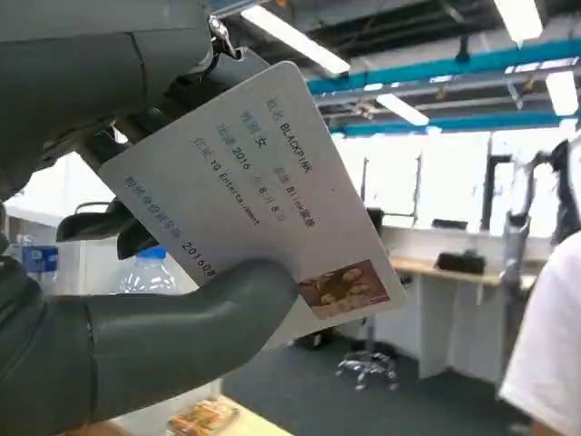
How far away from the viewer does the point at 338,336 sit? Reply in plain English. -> It's roughly 317.3 cm from the lens.
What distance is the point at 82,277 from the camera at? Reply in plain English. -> The camera is 40.7 cm from the point at 82,277.
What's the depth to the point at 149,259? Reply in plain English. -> Depth: 40.4 cm.
